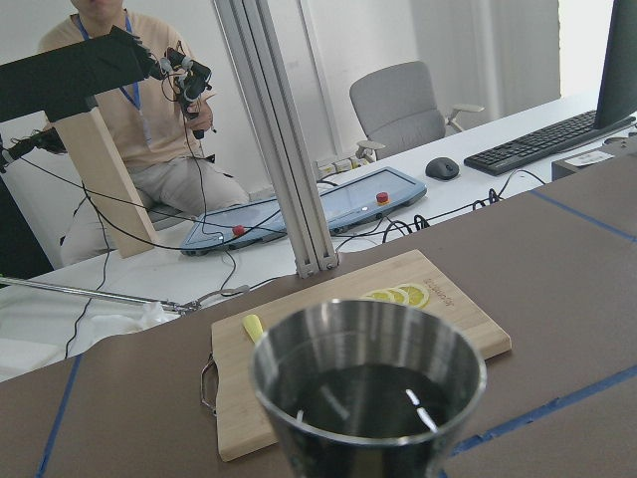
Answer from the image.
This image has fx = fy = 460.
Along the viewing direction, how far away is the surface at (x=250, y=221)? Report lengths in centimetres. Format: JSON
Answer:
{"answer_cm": 121.3}
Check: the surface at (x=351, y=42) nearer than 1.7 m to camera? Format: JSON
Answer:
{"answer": false}
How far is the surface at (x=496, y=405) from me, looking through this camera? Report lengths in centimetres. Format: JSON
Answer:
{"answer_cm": 45.0}
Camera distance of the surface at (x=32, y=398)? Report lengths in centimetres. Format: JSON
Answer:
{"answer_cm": 64.9}
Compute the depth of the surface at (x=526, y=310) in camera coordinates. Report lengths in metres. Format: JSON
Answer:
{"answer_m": 0.554}
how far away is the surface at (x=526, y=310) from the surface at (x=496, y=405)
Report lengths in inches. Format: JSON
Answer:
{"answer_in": 5.9}
